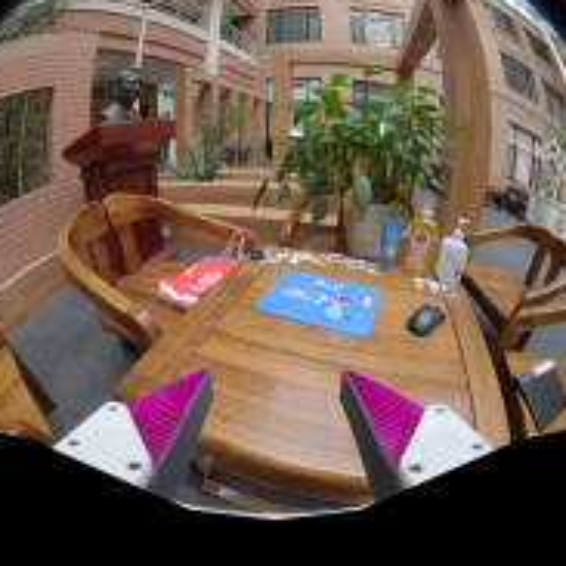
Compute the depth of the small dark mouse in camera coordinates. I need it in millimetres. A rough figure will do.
524mm
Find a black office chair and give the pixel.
Not found
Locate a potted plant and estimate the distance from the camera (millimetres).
(372, 146), 1076mm
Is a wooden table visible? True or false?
True
